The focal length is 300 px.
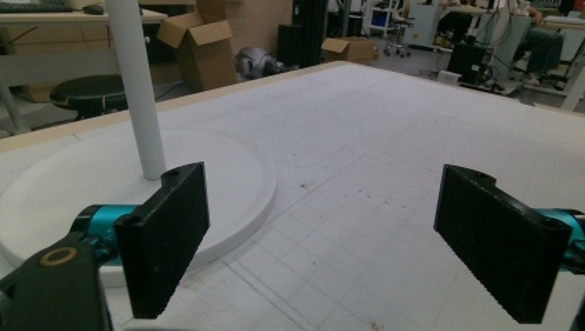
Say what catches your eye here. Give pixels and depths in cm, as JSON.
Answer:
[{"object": "pole", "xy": [138, 97], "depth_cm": 21.6}]

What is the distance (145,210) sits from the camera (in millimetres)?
70

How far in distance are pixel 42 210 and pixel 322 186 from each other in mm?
216

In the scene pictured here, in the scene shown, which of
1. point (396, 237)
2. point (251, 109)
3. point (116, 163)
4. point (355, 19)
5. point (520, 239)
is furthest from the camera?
point (355, 19)

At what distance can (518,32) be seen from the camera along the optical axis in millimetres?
2858

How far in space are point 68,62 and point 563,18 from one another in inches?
157.51

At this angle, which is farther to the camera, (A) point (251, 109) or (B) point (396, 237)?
(A) point (251, 109)

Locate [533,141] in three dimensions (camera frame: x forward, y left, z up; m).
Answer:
(0.399, -0.323, 0.033)

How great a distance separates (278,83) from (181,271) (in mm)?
503

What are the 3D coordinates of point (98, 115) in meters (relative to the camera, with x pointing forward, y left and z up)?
(1.031, 0.673, 0.175)

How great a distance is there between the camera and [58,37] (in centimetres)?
172.3

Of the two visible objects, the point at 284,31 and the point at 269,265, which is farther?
the point at 284,31

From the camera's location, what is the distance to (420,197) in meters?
0.271

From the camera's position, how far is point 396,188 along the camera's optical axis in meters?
0.282

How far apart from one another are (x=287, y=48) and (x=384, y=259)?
3.018 metres

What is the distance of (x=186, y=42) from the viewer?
206.5 cm

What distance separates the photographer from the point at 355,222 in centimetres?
23.7

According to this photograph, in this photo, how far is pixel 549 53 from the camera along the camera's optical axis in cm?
292.3
